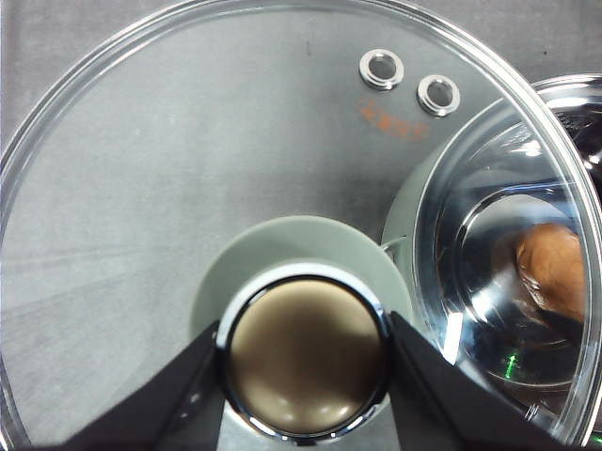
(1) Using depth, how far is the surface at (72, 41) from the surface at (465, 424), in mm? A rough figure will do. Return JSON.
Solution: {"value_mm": 528}
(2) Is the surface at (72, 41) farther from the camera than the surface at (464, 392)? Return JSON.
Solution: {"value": true}
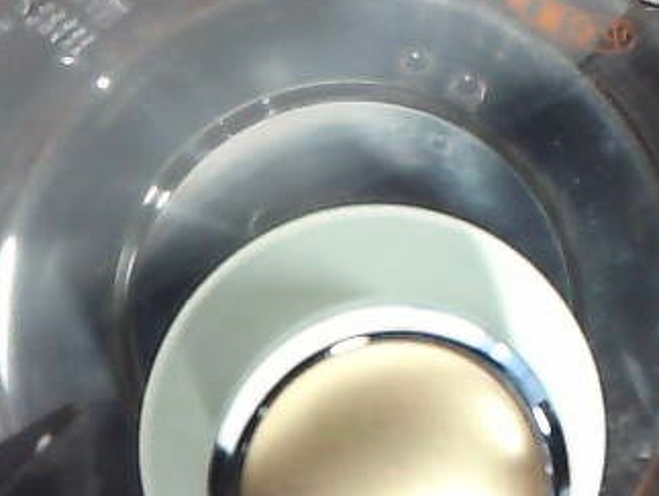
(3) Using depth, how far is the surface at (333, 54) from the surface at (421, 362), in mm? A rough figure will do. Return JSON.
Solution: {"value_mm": 135}
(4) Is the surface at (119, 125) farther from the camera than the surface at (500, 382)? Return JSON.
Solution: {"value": true}
